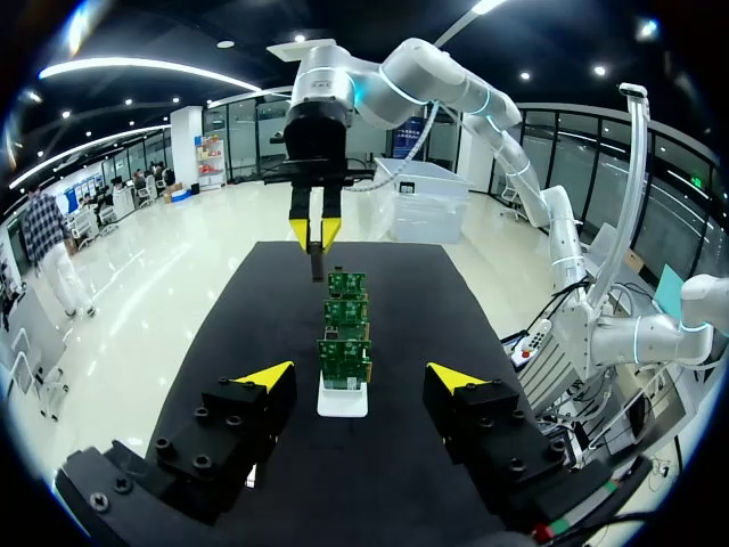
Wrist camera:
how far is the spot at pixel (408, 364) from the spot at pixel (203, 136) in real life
22.3 feet

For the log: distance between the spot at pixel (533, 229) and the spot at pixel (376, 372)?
15.5 feet

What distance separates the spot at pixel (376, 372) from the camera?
1.4 feet

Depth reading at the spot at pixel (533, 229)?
12.3 feet

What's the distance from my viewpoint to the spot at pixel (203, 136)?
13.9 feet

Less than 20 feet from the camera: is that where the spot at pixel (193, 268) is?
Yes

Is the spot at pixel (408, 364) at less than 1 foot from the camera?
No

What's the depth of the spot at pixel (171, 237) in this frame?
8.6 feet

